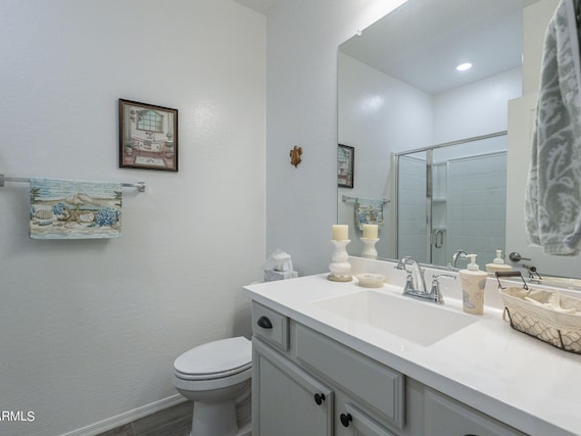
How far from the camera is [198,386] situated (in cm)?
139

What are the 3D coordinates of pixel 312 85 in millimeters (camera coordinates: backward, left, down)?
(-1786, -134, -800)

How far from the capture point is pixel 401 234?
53.6 inches

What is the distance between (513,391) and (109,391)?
1.91 meters

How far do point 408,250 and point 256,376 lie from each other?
2.80ft

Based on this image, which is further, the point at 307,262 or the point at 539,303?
the point at 307,262

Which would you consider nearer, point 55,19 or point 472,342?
point 472,342

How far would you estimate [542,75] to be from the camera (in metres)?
0.50

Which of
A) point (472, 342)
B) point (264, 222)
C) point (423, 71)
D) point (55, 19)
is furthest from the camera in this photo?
point (264, 222)

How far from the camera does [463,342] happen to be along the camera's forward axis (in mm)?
751

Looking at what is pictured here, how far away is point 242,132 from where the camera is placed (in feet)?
6.89

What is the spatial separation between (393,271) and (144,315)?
4.70 feet

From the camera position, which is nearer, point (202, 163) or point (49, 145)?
point (49, 145)

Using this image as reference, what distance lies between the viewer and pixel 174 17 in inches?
72.0

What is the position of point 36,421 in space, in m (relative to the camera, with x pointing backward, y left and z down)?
(-1.46, 1.27, 1.01)

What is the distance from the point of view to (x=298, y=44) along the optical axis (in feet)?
6.22

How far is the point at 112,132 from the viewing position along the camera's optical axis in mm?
1649

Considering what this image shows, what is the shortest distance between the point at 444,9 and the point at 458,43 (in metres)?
0.16

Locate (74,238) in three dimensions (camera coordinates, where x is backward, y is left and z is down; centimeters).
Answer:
(-149, 110, 10)

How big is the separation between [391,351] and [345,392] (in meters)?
0.24

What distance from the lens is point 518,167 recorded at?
38.2 inches

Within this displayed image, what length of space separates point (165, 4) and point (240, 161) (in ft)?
3.39

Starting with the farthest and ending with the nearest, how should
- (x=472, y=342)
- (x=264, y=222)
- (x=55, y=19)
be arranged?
1. (x=264, y=222)
2. (x=55, y=19)
3. (x=472, y=342)
